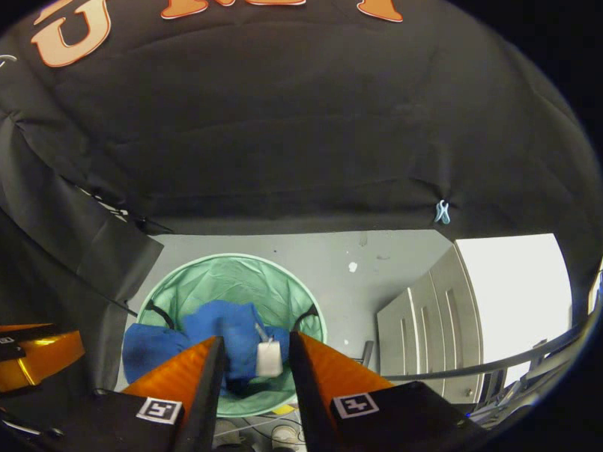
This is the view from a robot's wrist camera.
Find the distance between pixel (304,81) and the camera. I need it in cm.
57.5 cm
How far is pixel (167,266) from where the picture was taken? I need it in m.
0.978 m
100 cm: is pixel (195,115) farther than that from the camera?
no
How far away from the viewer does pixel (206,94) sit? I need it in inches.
21.1 in
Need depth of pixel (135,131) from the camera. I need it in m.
0.556 m
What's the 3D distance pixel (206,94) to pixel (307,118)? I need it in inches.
12.3 in
